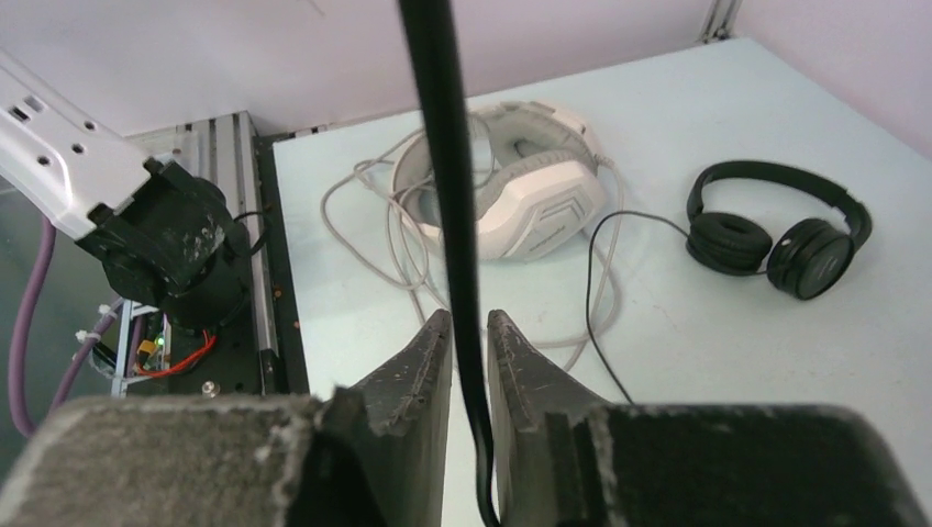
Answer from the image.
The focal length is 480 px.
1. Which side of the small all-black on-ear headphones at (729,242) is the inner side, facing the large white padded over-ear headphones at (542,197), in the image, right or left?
Left
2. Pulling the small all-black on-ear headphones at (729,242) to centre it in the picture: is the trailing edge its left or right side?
Right
